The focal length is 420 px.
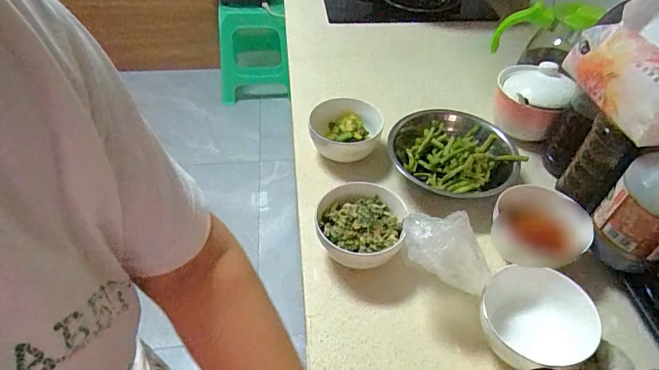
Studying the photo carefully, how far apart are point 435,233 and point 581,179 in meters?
0.265

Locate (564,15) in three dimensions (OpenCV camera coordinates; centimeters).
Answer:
(38.5, -27.8, 67.8)

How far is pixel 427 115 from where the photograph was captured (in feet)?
2.184

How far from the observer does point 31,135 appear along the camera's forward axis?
0.205 meters

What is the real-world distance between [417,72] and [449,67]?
0.073 m

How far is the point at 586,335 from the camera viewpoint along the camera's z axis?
0.428m

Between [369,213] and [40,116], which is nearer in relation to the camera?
[40,116]

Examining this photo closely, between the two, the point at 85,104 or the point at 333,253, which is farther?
the point at 333,253

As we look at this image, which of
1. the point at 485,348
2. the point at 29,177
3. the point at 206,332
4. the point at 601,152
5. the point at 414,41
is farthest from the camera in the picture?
the point at 414,41

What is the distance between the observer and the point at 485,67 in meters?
0.843

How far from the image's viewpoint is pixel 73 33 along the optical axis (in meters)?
0.230

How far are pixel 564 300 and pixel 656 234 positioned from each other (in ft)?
0.402

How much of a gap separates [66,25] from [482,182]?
519mm

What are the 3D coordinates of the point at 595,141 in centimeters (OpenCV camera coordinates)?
(33.9, -5.5, 52.9)

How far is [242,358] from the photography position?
0.323 metres

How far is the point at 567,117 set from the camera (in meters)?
0.594

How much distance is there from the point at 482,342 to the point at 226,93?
192.8cm

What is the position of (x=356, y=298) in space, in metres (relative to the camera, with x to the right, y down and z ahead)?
(0.032, 0.133, 0.496)

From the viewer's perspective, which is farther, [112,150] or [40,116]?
[112,150]

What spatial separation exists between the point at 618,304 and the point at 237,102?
190.4 centimetres

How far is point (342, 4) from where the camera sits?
4.942ft

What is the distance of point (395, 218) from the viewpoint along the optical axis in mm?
525

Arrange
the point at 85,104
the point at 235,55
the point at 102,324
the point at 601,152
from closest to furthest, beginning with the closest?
the point at 85,104 → the point at 102,324 → the point at 601,152 → the point at 235,55
